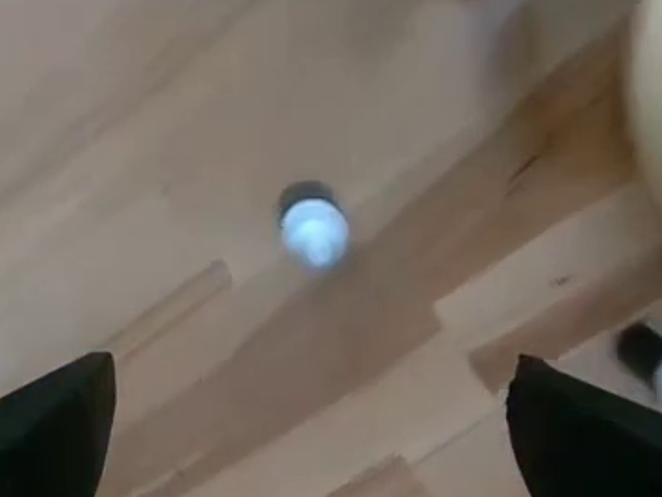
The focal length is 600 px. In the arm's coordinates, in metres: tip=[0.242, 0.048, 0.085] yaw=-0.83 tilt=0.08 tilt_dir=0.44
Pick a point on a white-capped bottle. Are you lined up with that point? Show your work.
White-capped bottle: pixel (314, 232)
Spot straight below the gripper: (291, 268)
Error right in the picture ≈ 0.003 m
Error up in the picture ≈ 0.019 m
Picture right, in the arm's axes = (cos(yaw), sin(yaw)) = (cos(-0.83), sin(-0.83)) = (0.675, -0.738)
Picture up, in the arm's axes = (-sin(yaw), cos(yaw)) = (0.738, 0.675)
Move = error right × picture right + error up × picture up = 0.003 × (0.675, -0.738) + 0.019 × (0.738, 0.675) = (0.016, 0.011) m
Goal = tip + move = (0.242, 0.048) + (0.016, 0.011) = (0.258, 0.059) m
Length of the move = √(0.016² + 0.011²) = 0.019 m
Lined up (within 0.02 m)? 0.019 < 0.02, so yes
